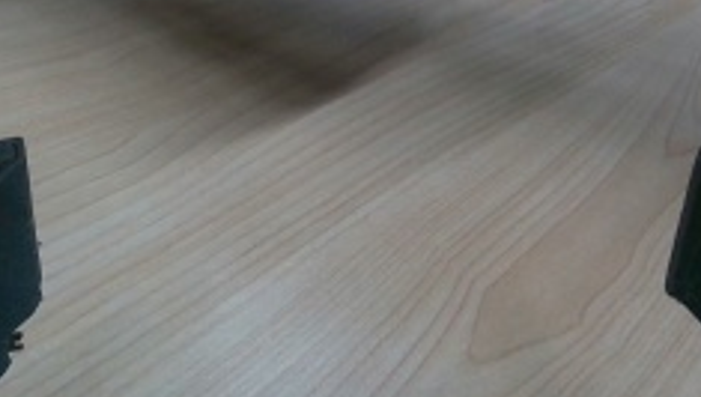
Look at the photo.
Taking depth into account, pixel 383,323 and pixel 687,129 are 16.3 centimetres apart.
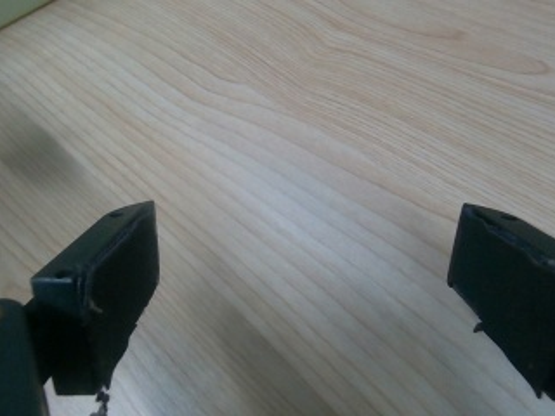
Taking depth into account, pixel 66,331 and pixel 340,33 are 19.1 centimetres apart.
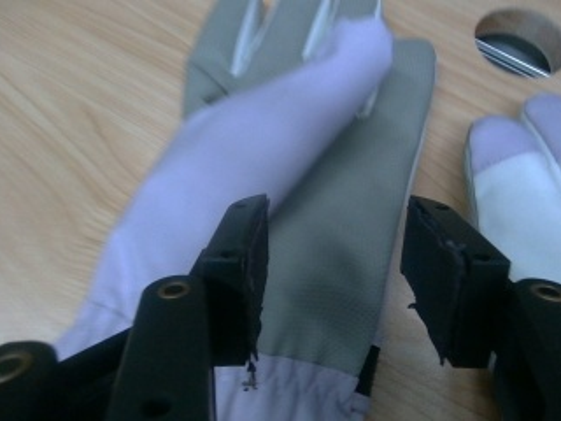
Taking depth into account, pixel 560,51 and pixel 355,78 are 15.9 centimetres apart.
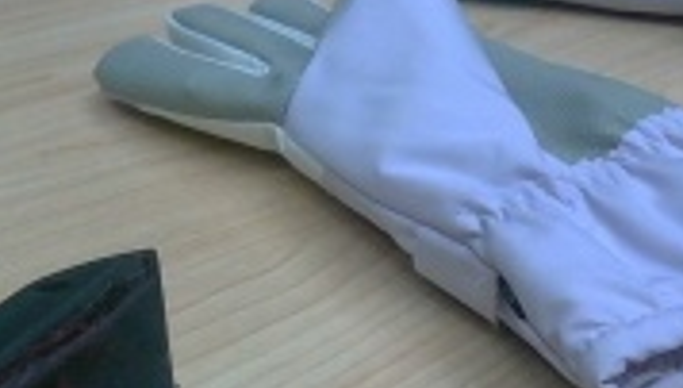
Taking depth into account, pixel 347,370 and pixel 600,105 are 10.3 centimetres apart.
